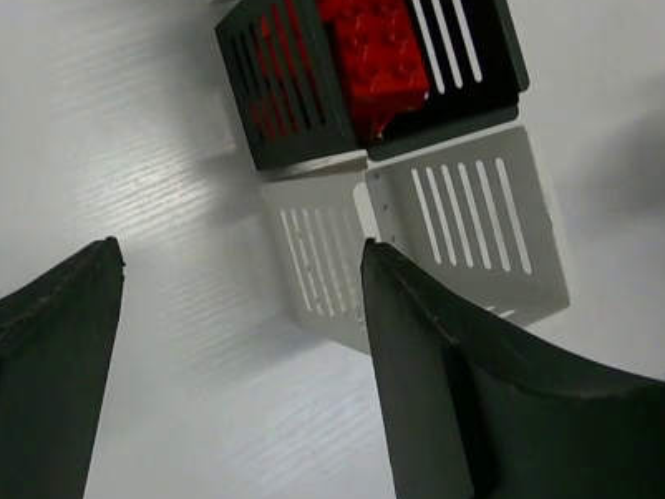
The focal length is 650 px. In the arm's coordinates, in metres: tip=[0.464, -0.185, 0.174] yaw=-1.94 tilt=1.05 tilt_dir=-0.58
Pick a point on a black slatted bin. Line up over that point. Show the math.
Black slatted bin: pixel (274, 42)
Where the gripper would land: (135, 263)
Offset right in the image ≈ 0.041 m
Offset up in the image ≈ 0.085 m
Image right, in the arm's axes = (cos(yaw), sin(yaw)) = (cos(-1.94), sin(-1.94)) = (-0.361, -0.933)
Image up, in the arm's axes = (-sin(yaw), cos(yaw)) = (0.933, -0.361)
Move = offset right · image right + offset up · image up = 0.041 · (-0.361, -0.933) + 0.085 · (0.933, -0.361) = (0.065, -0.069) m
Goal = tip + move = (0.464, -0.185) + (0.065, -0.069) = (0.529, -0.254) m
Distance to move = √(0.065² + (-0.069)²) = 0.095 m
Lined up to begin with (within 0.02 m)? 0.095 ≥ 0.02, so no
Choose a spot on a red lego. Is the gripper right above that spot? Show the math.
Red lego: pixel (364, 10)
Where the gripper would land: (135, 263)
Offset right in the image ≈ 0.085 m
Offset up in the image ≈ 0.106 m
Image right, in the arm's axes = (cos(yaw), sin(yaw)) = (cos(-1.94), sin(-1.94)) = (-0.361, -0.933)
Image up, in the arm's axes = (-sin(yaw), cos(yaw)) = (0.933, -0.361)
Move = offset right · image right + offset up · image up = 0.085 · (-0.361, -0.933) + 0.106 · (0.933, -0.361) = (0.068, -0.118) m
Goal = tip + move = (0.464, -0.185) + (0.068, -0.118) = (0.532, -0.303) m
Distance to move = √(0.068² + (-0.118)²) = 0.136 m
Lined up (within 0.02 m)? 0.136 ≥ 0.02, so no
